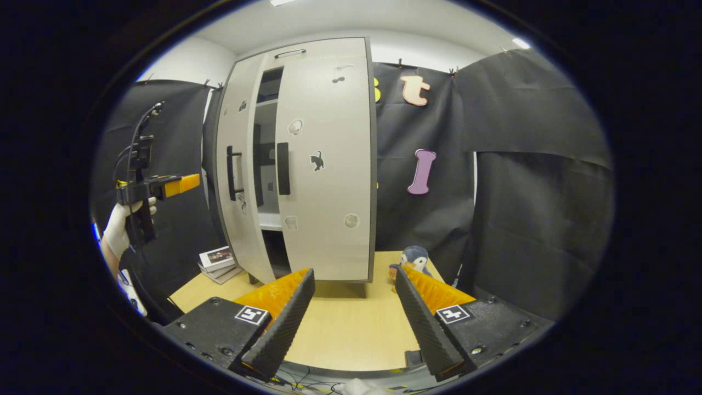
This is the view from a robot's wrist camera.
- Find the distance between pixel (401,243) and the camera.
- 1.033 metres
- depth of pixel (343,100)
- 0.378 metres
- What's the additional depth of pixel (381,188) compared with pixel (321,173)?
- 0.536 metres
- depth from camera for pixel (413,147)
- 0.882 metres
